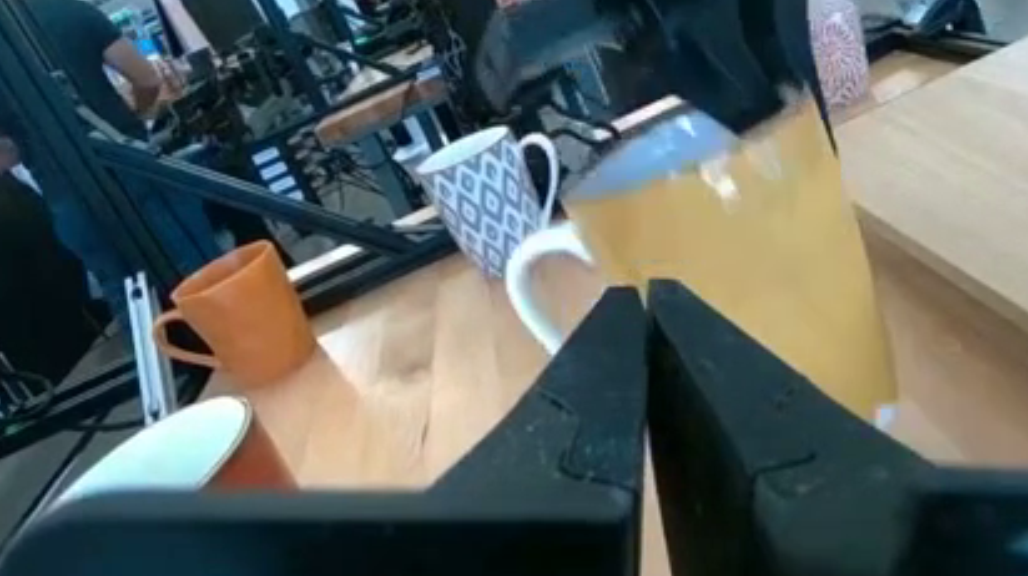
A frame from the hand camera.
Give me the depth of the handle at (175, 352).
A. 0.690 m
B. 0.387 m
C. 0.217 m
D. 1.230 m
A. 0.690 m
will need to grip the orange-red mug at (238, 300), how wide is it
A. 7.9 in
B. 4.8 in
B. 4.8 in
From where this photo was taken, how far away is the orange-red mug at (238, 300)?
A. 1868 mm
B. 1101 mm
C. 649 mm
C. 649 mm
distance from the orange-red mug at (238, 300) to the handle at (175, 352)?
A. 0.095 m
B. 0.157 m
A. 0.095 m
